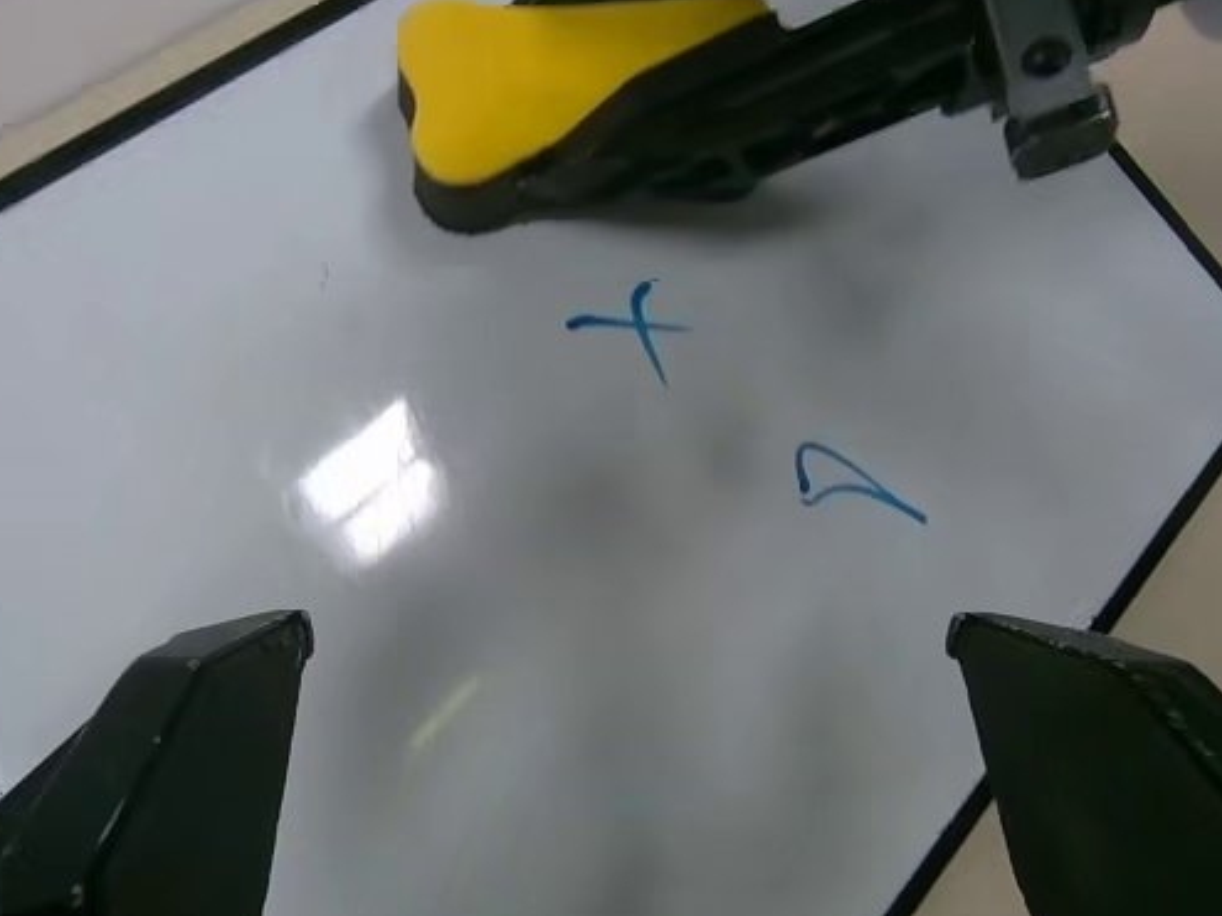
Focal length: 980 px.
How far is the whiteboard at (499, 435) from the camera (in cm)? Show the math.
Real size ≈ 18.5 cm
Opposite edges: (183, 109), (916, 863)
Size in the image = √((916 − 183)² + (863 − 109)²) = 1052 px
Depth = focal length × real size / size in the image = 980 × 18.5 / 1052 = 17.2 cm
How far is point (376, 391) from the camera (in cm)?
16.4
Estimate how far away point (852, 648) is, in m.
0.18
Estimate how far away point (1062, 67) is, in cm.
13.4
